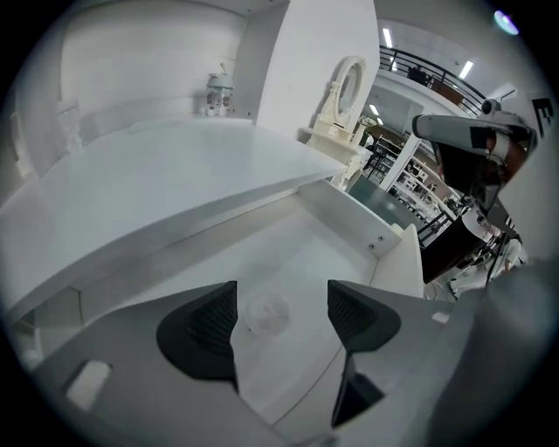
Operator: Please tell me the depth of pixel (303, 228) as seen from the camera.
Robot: 30 centimetres
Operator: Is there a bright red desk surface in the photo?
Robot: No, the desk surface is white.
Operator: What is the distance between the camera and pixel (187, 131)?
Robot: 22 centimetres
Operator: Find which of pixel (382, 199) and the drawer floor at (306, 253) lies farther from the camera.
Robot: pixel (382, 199)
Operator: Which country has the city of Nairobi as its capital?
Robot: Kenya
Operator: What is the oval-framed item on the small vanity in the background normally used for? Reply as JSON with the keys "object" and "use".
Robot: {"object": "mirror", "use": "looking at your reflection"}
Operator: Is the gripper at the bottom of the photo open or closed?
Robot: Open
